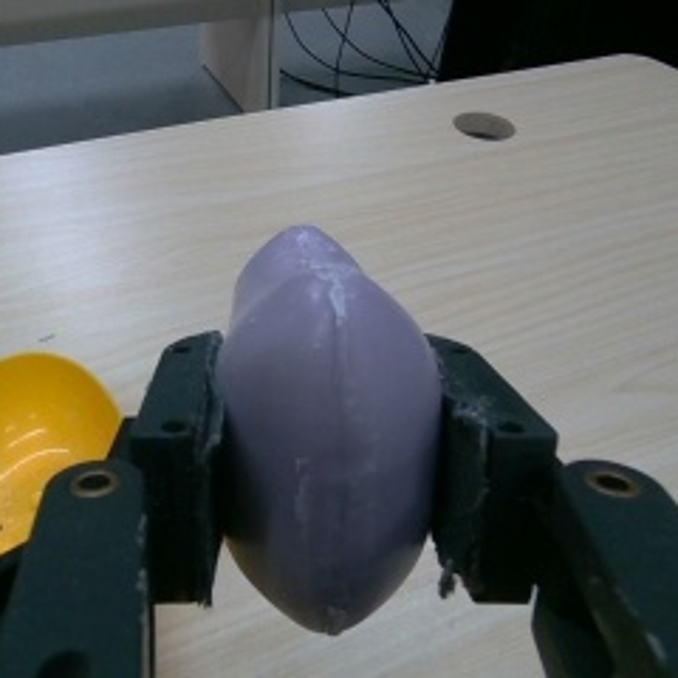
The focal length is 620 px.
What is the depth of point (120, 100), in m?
2.23
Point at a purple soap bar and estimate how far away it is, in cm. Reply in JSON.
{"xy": [326, 365], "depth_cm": 7.8}
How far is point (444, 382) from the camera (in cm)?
8.9
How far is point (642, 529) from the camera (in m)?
0.06
